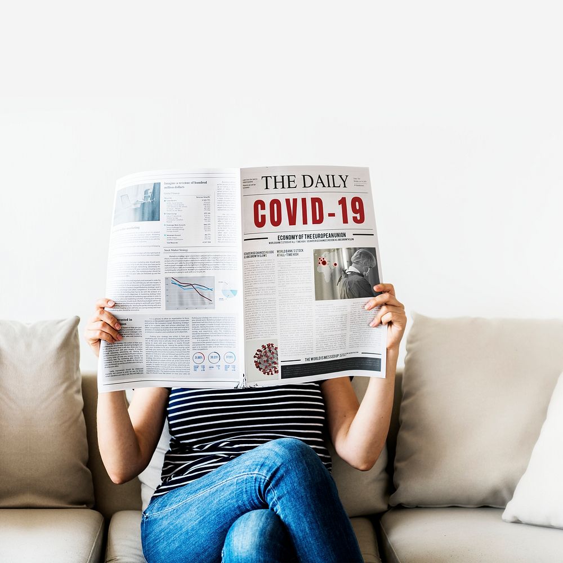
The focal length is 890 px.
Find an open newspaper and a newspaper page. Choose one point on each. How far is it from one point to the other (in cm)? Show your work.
Open newspaper: pixel (242, 278), depth ≈ 174.9 cm
Newspaper page: pixel (175, 282), depth ≈ 174.8 cm
Difference across the image ≈ 13.1 cm
Depth difference = 174.9 - 174.8 = 0.1 cm
Total distance = √(difference across the image² + depth difference²) = √(13.1² + 0.1²) = 13.1 cm
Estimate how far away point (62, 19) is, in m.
2.347
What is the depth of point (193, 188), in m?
1.764
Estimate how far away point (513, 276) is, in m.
2.506
